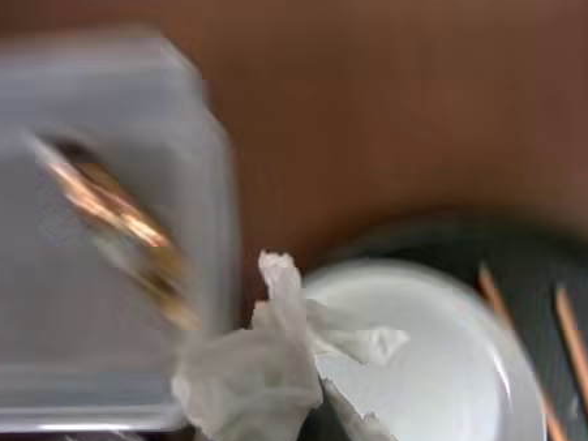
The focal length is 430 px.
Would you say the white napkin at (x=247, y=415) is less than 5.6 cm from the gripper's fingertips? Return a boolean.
true
